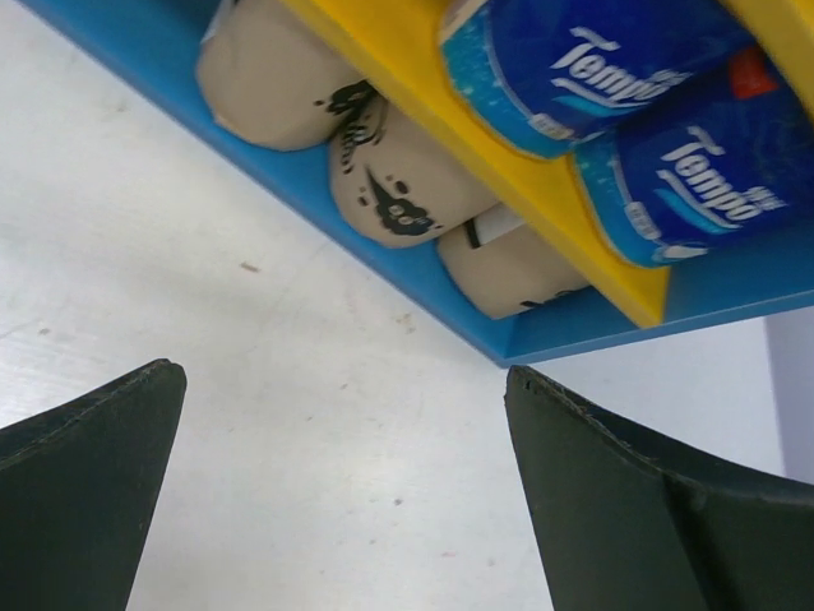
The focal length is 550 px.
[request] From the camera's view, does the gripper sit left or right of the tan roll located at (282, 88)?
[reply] right
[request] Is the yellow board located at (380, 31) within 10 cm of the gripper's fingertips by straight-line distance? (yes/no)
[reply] No.
